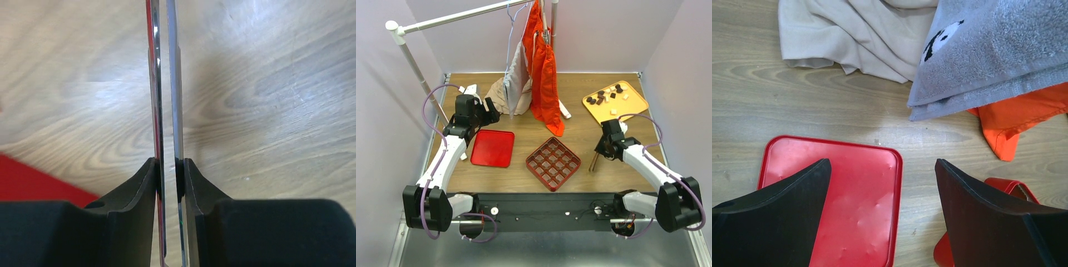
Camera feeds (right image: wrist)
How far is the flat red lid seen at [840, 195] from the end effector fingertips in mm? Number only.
177

